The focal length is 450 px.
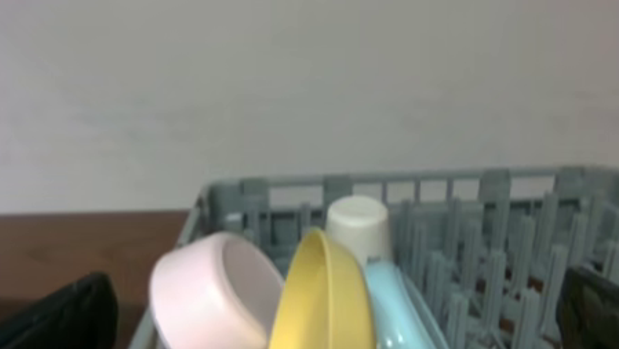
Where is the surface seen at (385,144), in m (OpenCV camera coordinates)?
(0.109, -0.044, 0.635)

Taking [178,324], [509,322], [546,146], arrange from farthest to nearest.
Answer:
[546,146] > [509,322] > [178,324]

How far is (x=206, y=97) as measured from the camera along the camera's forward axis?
24.00 inches

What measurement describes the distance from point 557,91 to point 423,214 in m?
0.283

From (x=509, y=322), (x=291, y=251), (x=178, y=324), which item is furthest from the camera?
(x=291, y=251)

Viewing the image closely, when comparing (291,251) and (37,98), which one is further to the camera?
(37,98)

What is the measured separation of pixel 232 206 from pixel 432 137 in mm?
300

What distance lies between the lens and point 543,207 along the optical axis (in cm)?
50.7

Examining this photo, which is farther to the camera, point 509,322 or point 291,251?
point 291,251

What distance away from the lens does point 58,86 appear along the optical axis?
0.604 metres

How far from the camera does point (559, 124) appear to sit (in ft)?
2.054

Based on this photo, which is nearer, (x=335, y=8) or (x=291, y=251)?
(x=291, y=251)

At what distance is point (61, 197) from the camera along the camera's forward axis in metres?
0.664

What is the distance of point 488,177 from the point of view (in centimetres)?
51.7

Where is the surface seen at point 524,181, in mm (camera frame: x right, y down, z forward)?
(262, 8, 533)

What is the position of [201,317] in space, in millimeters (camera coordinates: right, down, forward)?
(-69, 92, 298)

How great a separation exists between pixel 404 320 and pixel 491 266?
0.151 m

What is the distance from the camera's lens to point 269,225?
0.526 meters

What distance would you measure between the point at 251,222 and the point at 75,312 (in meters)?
0.441

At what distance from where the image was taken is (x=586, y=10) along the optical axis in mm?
570

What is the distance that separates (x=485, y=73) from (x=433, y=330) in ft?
1.423

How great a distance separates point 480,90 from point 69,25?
554mm

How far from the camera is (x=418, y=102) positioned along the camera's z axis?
614mm
